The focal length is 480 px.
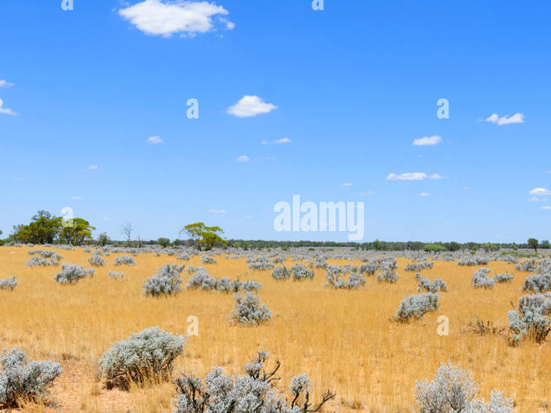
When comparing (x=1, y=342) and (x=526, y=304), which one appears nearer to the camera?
(x=1, y=342)

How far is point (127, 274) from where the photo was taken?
27730mm

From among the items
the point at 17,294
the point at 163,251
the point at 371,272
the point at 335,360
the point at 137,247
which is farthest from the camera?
the point at 137,247

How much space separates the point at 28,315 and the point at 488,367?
11.3 metres

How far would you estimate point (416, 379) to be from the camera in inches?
317

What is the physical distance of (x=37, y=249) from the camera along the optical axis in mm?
49083

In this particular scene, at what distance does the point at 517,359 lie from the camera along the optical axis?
30.6 ft

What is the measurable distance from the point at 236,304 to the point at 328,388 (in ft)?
25.5

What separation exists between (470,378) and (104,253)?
50669 millimetres

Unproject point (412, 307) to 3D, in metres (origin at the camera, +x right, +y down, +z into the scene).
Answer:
(3.93, 2.89, 13.22)

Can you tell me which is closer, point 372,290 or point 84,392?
point 84,392

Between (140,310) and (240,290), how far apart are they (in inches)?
218

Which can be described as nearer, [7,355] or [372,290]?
[7,355]

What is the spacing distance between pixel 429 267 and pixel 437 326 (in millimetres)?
23258

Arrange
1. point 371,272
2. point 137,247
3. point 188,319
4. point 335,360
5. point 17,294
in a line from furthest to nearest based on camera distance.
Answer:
point 137,247 > point 371,272 > point 17,294 > point 188,319 > point 335,360

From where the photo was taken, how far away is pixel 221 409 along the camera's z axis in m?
5.53

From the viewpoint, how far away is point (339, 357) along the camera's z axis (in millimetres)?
9532

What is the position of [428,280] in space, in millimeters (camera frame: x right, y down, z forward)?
(7224, 3518, 21846)

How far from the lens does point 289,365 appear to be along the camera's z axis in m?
8.90

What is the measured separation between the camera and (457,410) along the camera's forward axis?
5891 millimetres

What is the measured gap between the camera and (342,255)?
60.4m

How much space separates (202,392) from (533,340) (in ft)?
28.0

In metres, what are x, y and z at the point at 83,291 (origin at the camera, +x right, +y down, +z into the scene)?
(-7.38, 3.40, 19.28)
